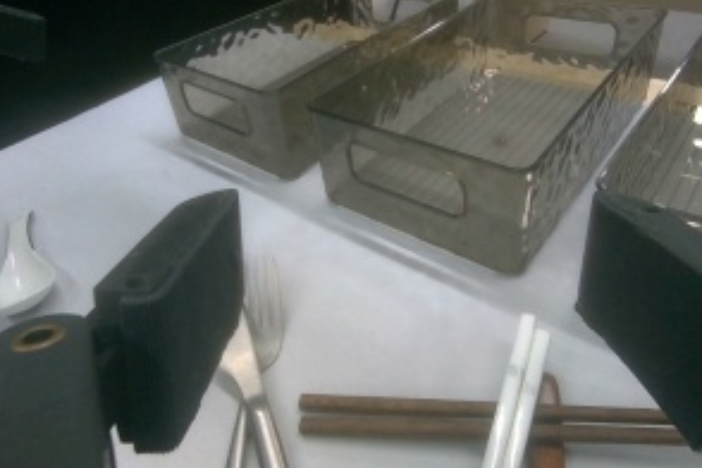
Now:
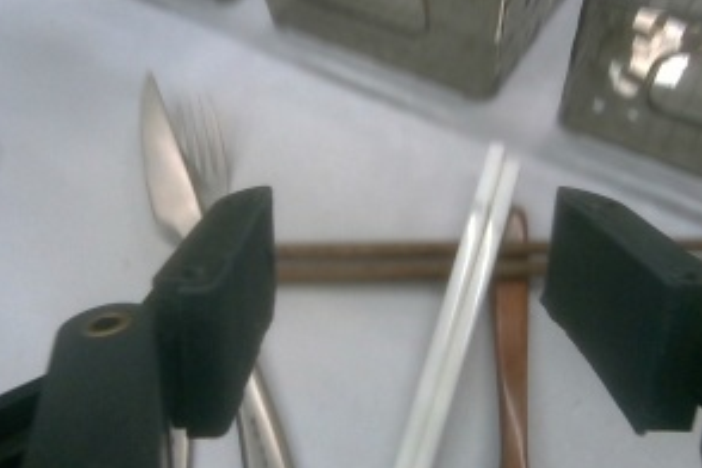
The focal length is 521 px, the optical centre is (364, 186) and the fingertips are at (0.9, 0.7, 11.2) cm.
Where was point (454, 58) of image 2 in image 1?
[486, 238]
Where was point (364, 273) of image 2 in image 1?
[406, 428]
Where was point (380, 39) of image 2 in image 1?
[423, 218]
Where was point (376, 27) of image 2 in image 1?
[420, 208]
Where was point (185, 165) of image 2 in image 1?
[245, 318]
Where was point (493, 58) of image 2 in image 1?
[520, 240]
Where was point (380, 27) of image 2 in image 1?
[424, 209]
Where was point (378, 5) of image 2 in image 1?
[418, 192]
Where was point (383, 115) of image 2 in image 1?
[423, 284]
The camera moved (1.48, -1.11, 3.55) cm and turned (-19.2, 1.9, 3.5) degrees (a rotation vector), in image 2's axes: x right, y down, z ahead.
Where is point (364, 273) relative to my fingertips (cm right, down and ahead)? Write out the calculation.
Match in image 1: (406, 428)
Lens distortion: small
With the camera's turn undone = (406, 428) rotated by (19.2, -1.9, -3.5) degrees = (394, 236)
Disparity in y = 236 - 273 = -37 px
Pixels from centre = 236 - 186 = 50 px
Depth = (focal length × move down - pixels from centre × move ahead) / disparity = (521 × (-1.11) - 50 × 3.55) / (-37) = (-578.31 - 177.5) / (-37) = -755.81 / (-37) = 20.4 cm
Right of the camera = (x - centre x) × depth / focal length = (364 - 364) × 20.4 / 521 = 0.0 cm
Down from the camera = (y - centre y) × depth / focal length = (273 - 186) × 20.4 / 521 = 3.4 cm
Offset = (right, down, depth) - fingertips = (0.0, 3.4, 20.4) - (0.9, 0.7, 11.2) = (-0.9, 2.7, 9.2) cm
Between the fingers? no
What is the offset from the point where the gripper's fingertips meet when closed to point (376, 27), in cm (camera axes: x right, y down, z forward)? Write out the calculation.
Match in image 1: (420, 208)
Lens distortion: small
With the camera's turn undone = (420, 208) rotated by (19.2, -1.9, -3.5) degrees = (400, 26)
Disparity in x = 400 - 376 = 24 px
Pixels from centre = 400 - 364 = 36 px
Depth = (focal length × move right - pixels from centre × move ahead) / disparity = (521 × 1.48 - 36 × 3.55) / 24 = (771.08 - 127.8) / 24 = 643.28 / 24 = 26.8 cm
Right of the camera = (x - centre x) × depth / focal length = (376 - 364) × 26.8 / 521 = 0.6 cm
Down from the camera = (y - centre y) × depth / focal length = (27 - 186) × 26.8 / 521 = -8.2 cm
Offset = (right, down, depth) - fingertips = (0.6, -8.2, 26.8) - (0.9, 0.7, 11.2) = (-0.3, -8.9, 15.6) cm
Between the fingers? no
